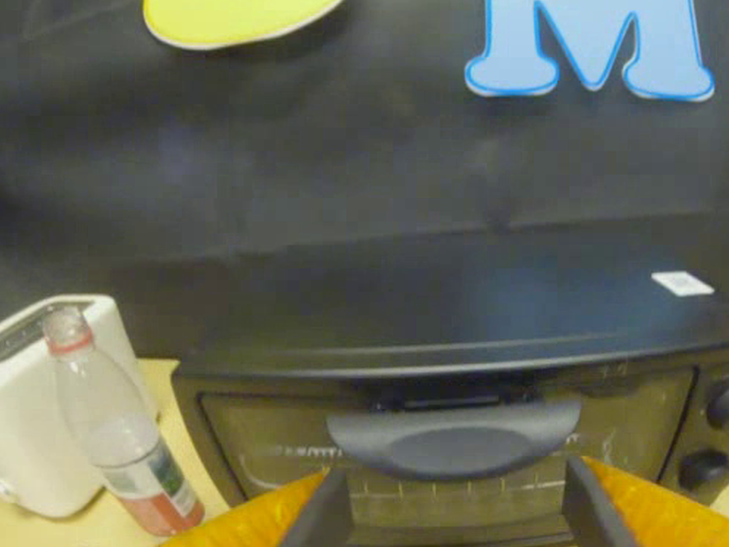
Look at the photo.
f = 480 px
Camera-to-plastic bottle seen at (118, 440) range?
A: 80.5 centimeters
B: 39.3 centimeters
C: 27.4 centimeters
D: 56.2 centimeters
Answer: C: 27.4 centimeters
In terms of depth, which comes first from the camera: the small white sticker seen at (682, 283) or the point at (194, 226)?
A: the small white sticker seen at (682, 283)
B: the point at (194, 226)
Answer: A: the small white sticker seen at (682, 283)
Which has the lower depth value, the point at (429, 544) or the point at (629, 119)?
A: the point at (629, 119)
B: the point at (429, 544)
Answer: B: the point at (429, 544)
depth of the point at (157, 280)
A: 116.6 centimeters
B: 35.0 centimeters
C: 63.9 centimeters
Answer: C: 63.9 centimeters
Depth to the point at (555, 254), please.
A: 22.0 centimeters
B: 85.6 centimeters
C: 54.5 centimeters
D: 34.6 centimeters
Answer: D: 34.6 centimeters
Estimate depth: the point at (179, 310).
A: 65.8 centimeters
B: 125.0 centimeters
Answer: A: 65.8 centimeters
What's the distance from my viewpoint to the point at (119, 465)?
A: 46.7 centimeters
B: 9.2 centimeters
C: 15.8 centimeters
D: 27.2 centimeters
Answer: D: 27.2 centimeters
